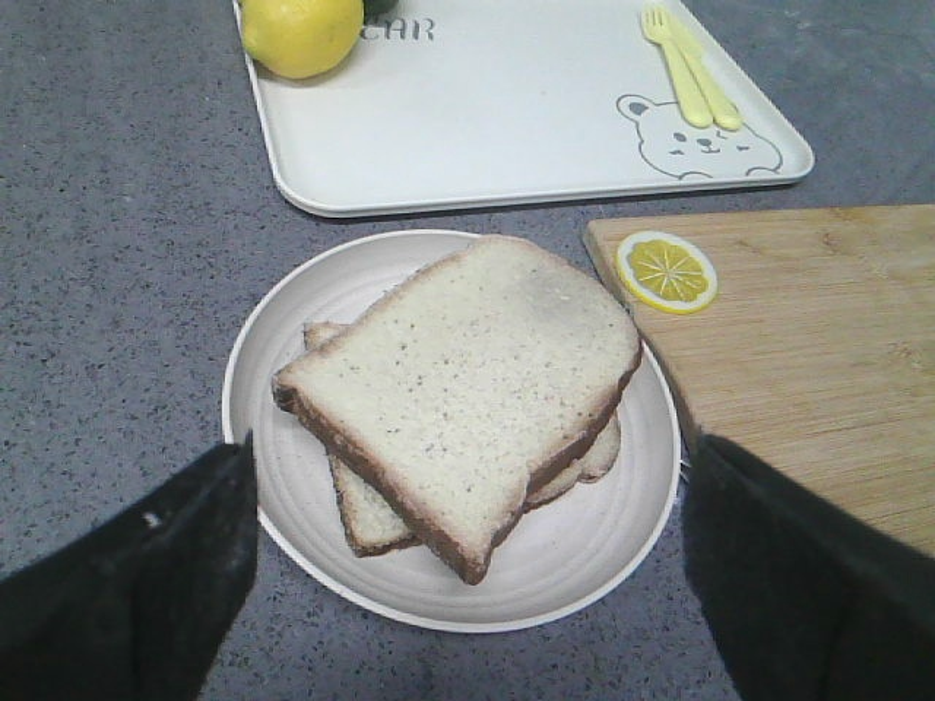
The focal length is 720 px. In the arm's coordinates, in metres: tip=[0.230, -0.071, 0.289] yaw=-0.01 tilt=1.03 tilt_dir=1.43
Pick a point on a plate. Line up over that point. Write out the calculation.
Plate: at (570, 551)
Where the gripper would land: below the picture
Error right in the picture ~ 0.090 m
Error up in the picture ~ 0.064 m
Picture right, in the arm's axes = (cos(yaw), sin(yaw)) = (cos(-0.01), sin(-0.01)) = (1.000, -0.010)
Picture up, in the arm's axes = (-sin(yaw), cos(yaw)) = (0.010, 1.000)
Move = error right * picture right + error up * picture up = 0.090 * (1.000, -0.010) + 0.064 * (0.010, 1.000) = (0.091, 0.063) m
New position = tip + move = (0.230, -0.071) + (0.091, 0.063) = (0.321, -0.008) m
Length of the move = sqrt(0.091**2 + 0.063**2) = 0.111 m
Lined up before moving (within 0.02 m)? 0.111 >= 0.02, so no
